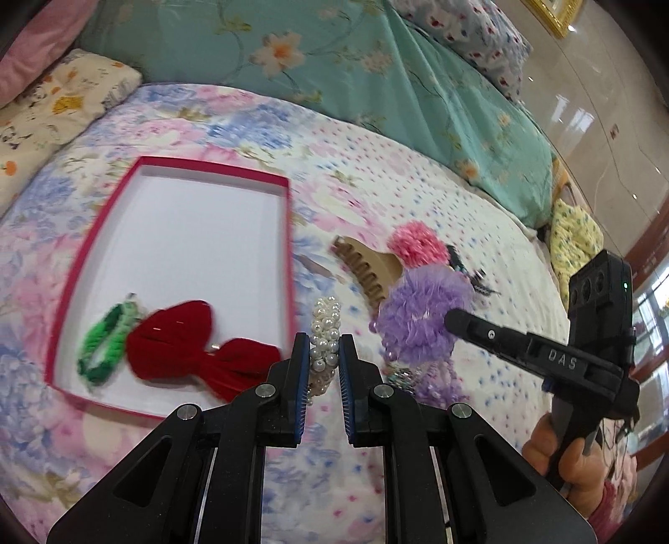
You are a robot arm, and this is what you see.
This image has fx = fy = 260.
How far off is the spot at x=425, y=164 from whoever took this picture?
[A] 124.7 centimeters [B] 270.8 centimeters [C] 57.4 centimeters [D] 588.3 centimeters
C
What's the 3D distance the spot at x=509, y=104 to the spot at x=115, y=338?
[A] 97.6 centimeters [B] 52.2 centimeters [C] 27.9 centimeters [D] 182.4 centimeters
A
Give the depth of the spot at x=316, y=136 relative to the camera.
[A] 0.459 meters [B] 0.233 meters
A
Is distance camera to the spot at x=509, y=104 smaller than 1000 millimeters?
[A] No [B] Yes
B
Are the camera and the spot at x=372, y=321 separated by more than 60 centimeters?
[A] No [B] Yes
A
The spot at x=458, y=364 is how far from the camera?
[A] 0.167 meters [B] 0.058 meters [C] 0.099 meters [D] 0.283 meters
D
